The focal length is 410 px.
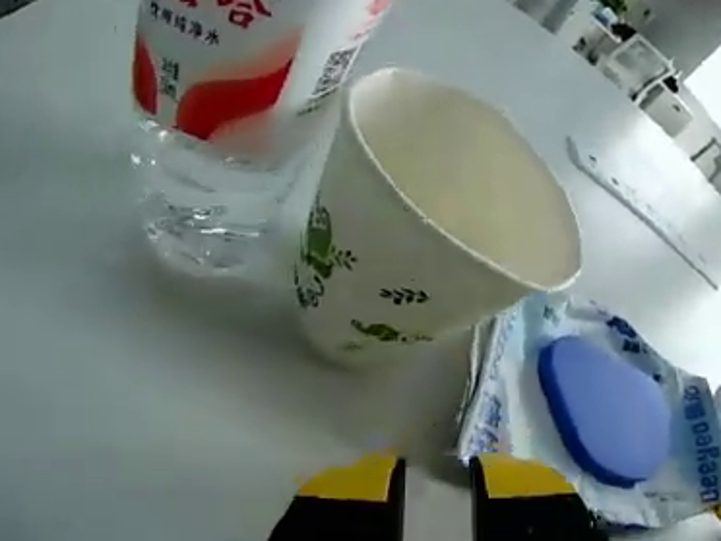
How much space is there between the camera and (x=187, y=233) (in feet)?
0.40

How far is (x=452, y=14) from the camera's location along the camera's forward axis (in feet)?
1.41

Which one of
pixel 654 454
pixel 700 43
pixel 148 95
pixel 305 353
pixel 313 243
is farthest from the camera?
pixel 700 43

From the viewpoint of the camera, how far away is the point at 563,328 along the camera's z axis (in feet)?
0.62

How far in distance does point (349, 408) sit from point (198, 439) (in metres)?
0.05

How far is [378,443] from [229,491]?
2.10 inches

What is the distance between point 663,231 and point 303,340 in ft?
1.38

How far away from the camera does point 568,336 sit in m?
0.18

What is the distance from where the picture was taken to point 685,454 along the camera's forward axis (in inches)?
6.72

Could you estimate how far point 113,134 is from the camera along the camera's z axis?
0.15m

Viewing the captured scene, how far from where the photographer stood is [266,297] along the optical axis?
14.4 centimetres

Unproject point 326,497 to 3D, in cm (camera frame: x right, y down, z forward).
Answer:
(-1.0, 5.1, 8.3)

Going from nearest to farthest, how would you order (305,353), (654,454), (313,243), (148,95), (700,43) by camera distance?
(148,95), (313,243), (305,353), (654,454), (700,43)

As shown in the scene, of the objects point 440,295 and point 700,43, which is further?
point 700,43

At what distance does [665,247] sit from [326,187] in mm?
411

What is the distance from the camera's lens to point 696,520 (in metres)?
0.16

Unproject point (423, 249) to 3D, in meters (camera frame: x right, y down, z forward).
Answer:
(0.013, -0.004, 0.083)

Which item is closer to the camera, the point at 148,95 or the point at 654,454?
the point at 148,95

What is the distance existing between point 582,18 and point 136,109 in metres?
3.45

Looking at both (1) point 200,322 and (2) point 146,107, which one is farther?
(1) point 200,322

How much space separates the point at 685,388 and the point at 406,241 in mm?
245

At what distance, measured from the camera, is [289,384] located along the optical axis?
0.429ft

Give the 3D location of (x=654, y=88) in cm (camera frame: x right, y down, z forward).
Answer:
(218.2, -145.6, 232.7)
